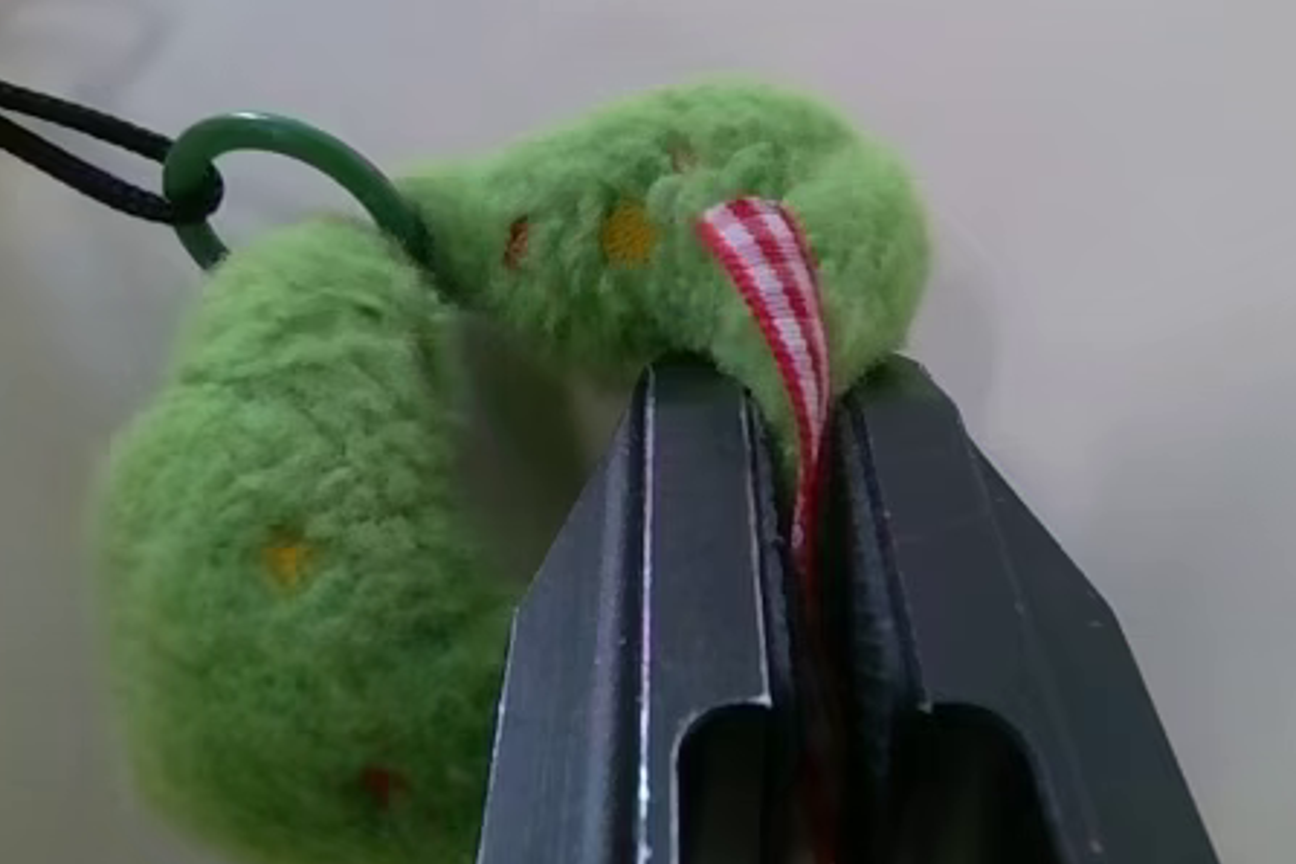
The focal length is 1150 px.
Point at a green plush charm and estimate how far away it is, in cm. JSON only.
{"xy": [363, 575], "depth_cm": 7.7}
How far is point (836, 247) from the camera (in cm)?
8.6
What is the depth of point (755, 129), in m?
0.093
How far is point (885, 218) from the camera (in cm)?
9.1
